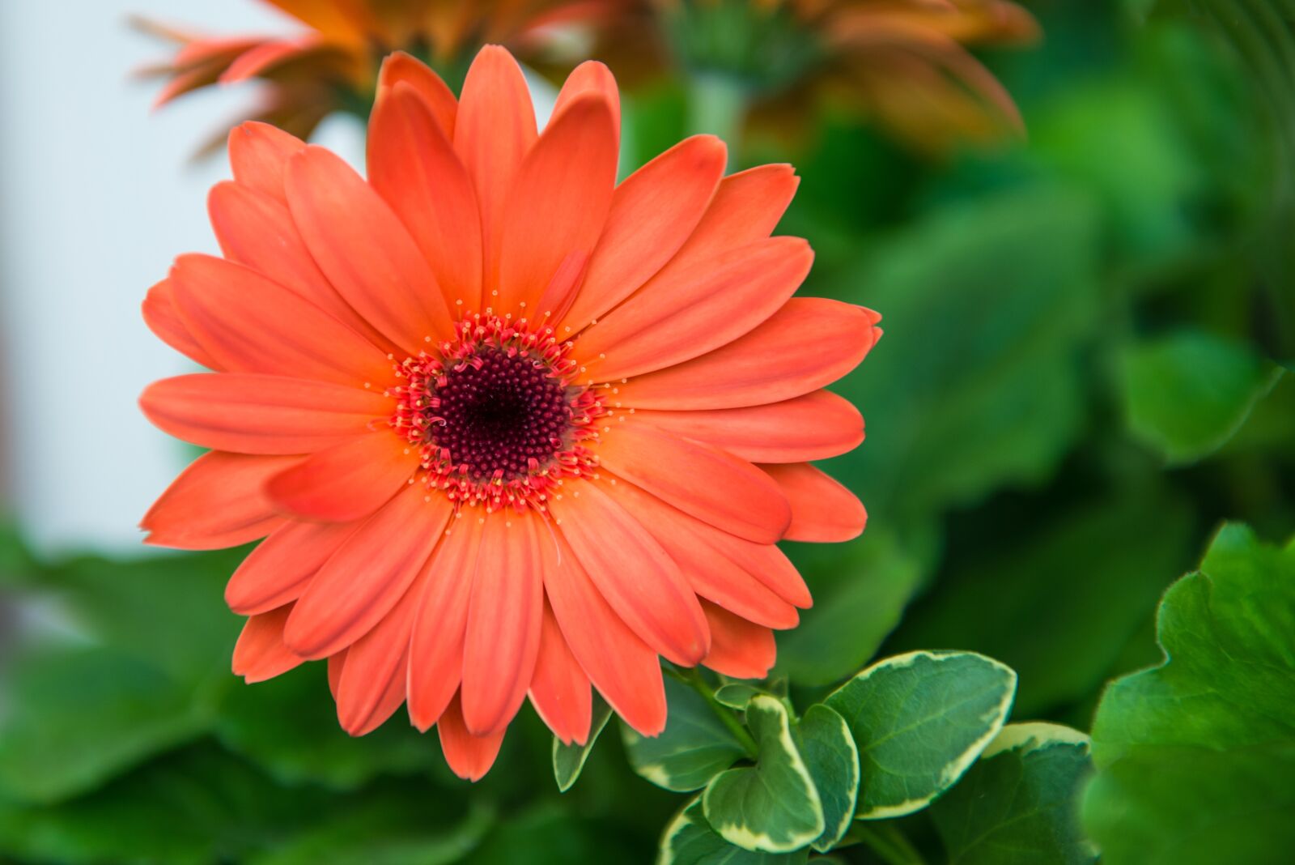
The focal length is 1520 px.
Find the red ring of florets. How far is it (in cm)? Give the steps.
Location: (496, 415)
Edge pixels: (398, 365), (595, 461)
Apparent span = √((595 − 398)² + (461 − 365)²) = 219 px
Real span ≈ 3.0 cm
Distance from the camera = focal length × real span / apparent span = 1520 × 3.0 / 219 = 20.8 cm
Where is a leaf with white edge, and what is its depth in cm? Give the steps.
Location: (921, 724)
Edge pixels: (855, 815), (992, 659)
Apparent span = √((992 − 855)² + (815 − 659)²) = 208 px
Real span ≈ 2.5 cm
Distance from the camera = focal length × real span / apparent span = 1520 × 2.5 / 208 = 18.3 cm
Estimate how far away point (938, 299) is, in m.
0.312
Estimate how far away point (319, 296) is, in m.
0.182
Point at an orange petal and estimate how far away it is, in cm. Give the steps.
Location: (764, 360)
Edge pixels: (625, 404), (876, 321)
Apparent span = √((876 − 625)² + (404 − 321)²) = 264 px
Real span ≈ 3.2 cm
Distance from the camera = focal length × real span / apparent span = 1520 × 3.2 / 264 = 18.4 cm
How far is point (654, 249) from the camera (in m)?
0.187
